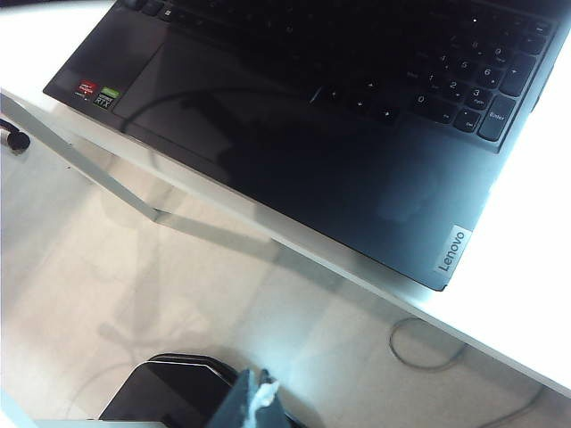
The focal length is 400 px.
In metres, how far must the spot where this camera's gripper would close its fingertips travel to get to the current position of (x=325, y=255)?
0.181

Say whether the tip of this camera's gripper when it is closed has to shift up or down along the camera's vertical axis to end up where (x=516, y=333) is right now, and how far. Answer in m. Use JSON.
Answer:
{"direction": "down", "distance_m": 0.033}

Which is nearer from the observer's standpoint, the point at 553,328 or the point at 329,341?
the point at 553,328

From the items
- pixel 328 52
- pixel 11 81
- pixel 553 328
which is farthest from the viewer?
pixel 11 81

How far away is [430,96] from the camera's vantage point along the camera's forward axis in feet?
0.922

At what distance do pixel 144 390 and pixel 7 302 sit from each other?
23.48 inches

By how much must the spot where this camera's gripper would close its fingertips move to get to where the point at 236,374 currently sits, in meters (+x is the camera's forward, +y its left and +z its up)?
(0.869, 0.118, -0.345)

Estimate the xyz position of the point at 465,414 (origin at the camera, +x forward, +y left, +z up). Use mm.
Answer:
(862, -369, -426)

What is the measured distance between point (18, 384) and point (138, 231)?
0.506m

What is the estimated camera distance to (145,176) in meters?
1.228

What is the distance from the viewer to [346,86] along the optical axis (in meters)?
0.296

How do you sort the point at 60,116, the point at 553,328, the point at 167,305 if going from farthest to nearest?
the point at 167,305 → the point at 60,116 → the point at 553,328

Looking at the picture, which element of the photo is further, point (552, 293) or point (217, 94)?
point (217, 94)

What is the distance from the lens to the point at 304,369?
949mm

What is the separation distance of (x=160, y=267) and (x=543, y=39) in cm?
102.1

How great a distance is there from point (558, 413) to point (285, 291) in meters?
0.632

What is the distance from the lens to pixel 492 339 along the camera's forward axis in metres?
0.237

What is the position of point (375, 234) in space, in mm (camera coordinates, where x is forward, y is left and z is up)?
(252, -53, -13)

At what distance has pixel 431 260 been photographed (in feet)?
0.788

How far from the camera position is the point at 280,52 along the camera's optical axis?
0.318m

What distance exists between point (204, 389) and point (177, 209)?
505 millimetres

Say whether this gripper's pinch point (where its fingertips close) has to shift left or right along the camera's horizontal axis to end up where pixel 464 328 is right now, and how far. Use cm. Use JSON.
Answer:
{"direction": "right", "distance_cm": 11.2}

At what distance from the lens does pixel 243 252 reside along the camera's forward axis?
1079mm

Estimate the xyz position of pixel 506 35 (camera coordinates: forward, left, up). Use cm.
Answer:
(28.8, -15.3, 12.6)

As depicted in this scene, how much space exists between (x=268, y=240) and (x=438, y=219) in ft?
2.772

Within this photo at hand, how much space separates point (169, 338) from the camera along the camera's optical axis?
1035mm

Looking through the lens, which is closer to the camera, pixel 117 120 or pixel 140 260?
pixel 117 120
